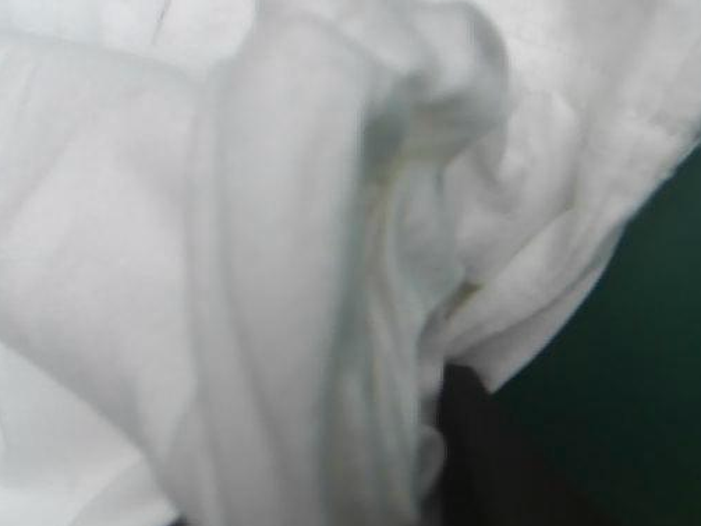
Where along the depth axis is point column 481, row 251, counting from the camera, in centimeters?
12.3 cm.
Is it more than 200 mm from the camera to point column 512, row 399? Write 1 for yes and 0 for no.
0
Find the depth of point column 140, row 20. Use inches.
6.5 in.
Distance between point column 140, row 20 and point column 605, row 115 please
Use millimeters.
111 mm.
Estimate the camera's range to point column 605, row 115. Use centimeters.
11.5 cm.
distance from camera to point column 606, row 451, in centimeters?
11.4 cm.
